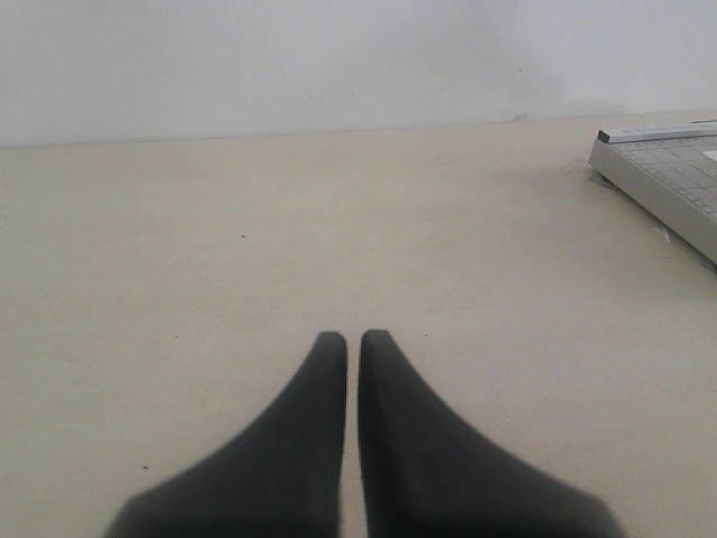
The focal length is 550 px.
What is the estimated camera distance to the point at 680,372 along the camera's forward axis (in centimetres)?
34.5

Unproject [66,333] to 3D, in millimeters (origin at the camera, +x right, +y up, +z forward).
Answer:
(-190, -59, 364)

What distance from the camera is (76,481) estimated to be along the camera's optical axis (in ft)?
0.907

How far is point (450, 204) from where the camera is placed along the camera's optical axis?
0.527m

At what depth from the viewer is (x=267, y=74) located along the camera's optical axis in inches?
24.46

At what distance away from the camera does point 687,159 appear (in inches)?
20.88

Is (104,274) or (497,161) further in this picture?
(497,161)

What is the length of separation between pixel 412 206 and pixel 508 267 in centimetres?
11.9

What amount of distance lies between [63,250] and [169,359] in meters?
0.165

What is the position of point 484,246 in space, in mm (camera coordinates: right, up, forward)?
(108, -2, 465)

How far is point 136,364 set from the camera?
0.342 meters

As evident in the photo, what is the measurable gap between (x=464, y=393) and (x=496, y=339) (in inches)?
2.22

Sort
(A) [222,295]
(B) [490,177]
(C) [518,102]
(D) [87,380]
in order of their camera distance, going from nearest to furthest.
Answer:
1. (D) [87,380]
2. (A) [222,295]
3. (B) [490,177]
4. (C) [518,102]

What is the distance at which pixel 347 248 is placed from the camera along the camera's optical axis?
1.500 ft

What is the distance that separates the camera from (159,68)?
0.598 m

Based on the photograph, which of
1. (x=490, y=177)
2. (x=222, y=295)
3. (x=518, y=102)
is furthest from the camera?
(x=518, y=102)

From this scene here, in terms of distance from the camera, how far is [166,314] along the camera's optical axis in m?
0.382

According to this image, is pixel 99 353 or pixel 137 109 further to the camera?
pixel 137 109

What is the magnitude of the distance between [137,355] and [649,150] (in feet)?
1.635

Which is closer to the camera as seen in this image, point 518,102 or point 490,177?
point 490,177

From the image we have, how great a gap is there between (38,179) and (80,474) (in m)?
0.357

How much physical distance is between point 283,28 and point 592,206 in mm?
366

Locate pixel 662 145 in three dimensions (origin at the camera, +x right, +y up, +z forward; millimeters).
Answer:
(308, 99, 560)
